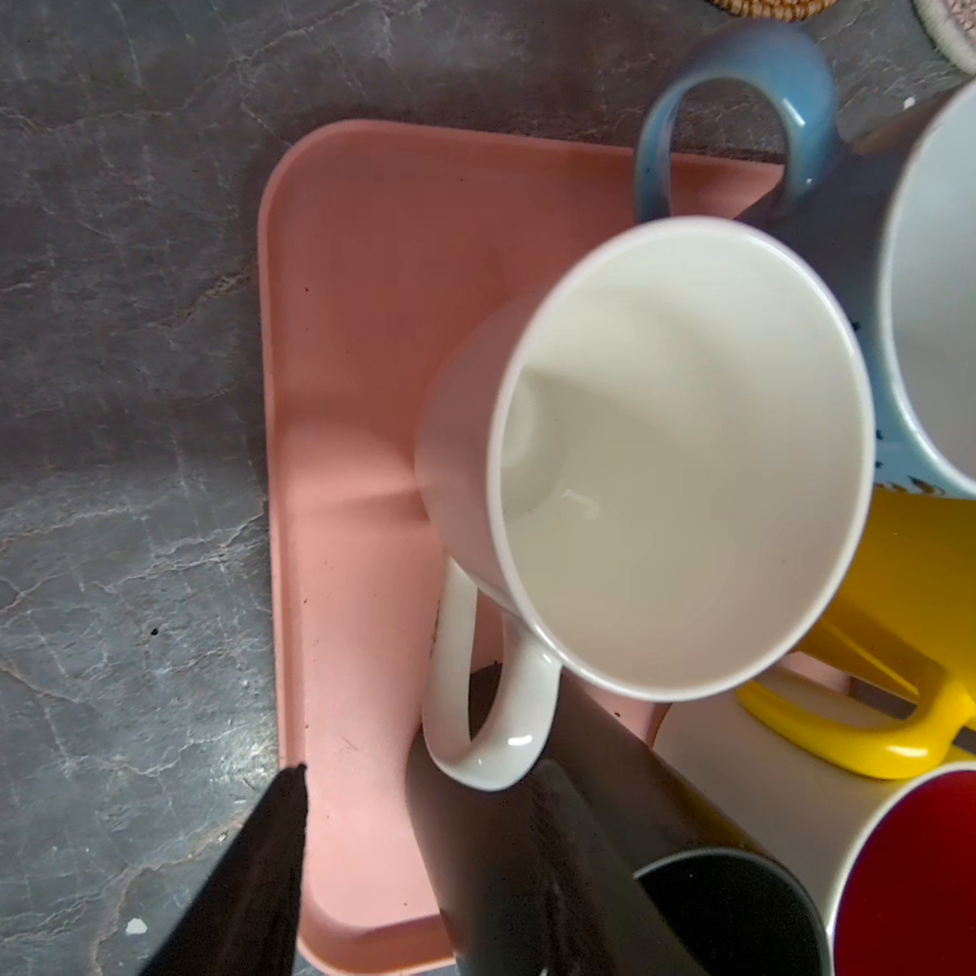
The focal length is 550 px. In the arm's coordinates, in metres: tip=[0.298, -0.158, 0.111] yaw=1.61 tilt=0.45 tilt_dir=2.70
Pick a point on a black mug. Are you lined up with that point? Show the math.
Black mug: at (589, 862)
Spot straight below the gripper: (349, 620)
Gap right in the image: about 0.016 m
Gap up in the image: about 0.006 m (measured parallel to the ground, though from here the point appears below the landing spot)
Image right, in the arm's axes = (cos(yaw), sin(yaw)) = (cos(1.61), sin(1.61)) = (-0.039, 0.999)
Image up, in the arm's axes = (-sin(yaw), cos(yaw)) = (-0.999, -0.039)
Move = gap right * image right + gap up * image up = 0.016 * (-0.039, 0.999) + 0.006 * (-0.999, -0.039) = (-0.007, 0.016) m
Goal = tip + move = (0.298, -0.158) + (-0.007, 0.016) = (0.291, -0.142) m
Length of the move = sqrt((-0.007)^2 + 0.016^2) = 0.017 m
Lined up (within 0.02 m)? 0.017 < 0.02, so yes
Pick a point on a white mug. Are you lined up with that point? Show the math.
White mug: at (920, 859)
Spot straight below the gripper: (349, 620)
Gap right in the image: about 0.193 m
Gap up in the image: about -0.080 m
Image right, in the arm's axes = (cos(yaw), sin(yaw)) = (cos(1.61), sin(1.61)) = (-0.039, 0.999)
Image up, in the arm's axes = (-sin(yaw), cos(yaw)) = (-0.999, -0.039)
Move = gap right * image right + gap up * image up = 0.193 * (-0.039, 0.999) + (-0.080) * (-0.999, -0.039) = (0.072, 0.196) m
Goal = tip + move = (0.298, -0.158) + (0.072, 0.196) = (0.370, 0.038) m
Length of the move = sqrt(0.072^2 + 0.196^2) = 0.209 m
Lined up (within 0.02 m)? 0.209 >= 0.02, so no
